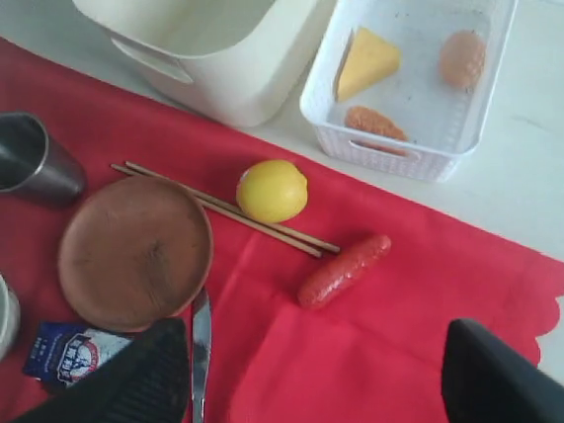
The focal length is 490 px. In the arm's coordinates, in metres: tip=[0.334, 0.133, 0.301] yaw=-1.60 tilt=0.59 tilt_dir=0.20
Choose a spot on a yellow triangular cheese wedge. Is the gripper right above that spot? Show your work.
Yellow triangular cheese wedge: at (373, 58)
Going straight down, the gripper lands at: (360, 333)
Offset right in the image ≈ 0.014 m
Offset up in the image ≈ 0.256 m
Image right, in the arm's axes = (cos(yaw), sin(yaw)) = (cos(-1.60), sin(-1.60)) = (-0.029, -1.000)
Image up, in the arm's axes = (-sin(yaw), cos(yaw)) = (1.000, -0.029)
Move = offset right × image right + offset up × image up = 0.014 × (-0.029, -1.000) + 0.256 × (1.000, -0.029) = (0.256, -0.021) m
Target = tip + move = (0.334, 0.133) + (0.256, -0.021) = (0.590, 0.112) m
Length of the move = √(0.256² + (-0.021)²) = 0.257 m
Lined up (within 0.02 m)? 0.257 ≥ 0.02, so no
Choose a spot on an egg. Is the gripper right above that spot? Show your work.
Egg: at (461, 56)
Going straight down, the gripper lands at: (360, 333)
Offset right in the image ≈ 0.094 m
Offset up in the image ≈ 0.251 m
Image right, in the arm's axes = (cos(yaw), sin(yaw)) = (cos(-1.60), sin(-1.60)) = (-0.029, -1.000)
Image up, in the arm's axes = (-sin(yaw), cos(yaw)) = (1.000, -0.029)
Move = offset right × image right + offset up × image up = 0.094 × (-0.029, -1.000) + 0.251 × (1.000, -0.029) = (0.248, -0.101) m
Target = tip + move = (0.334, 0.133) + (0.248, -0.101) = (0.582, 0.032) m
Length of the move = √(0.248² + (-0.101)²) = 0.268 m
Lined up (within 0.02 m)? 0.268 ≥ 0.02, so no
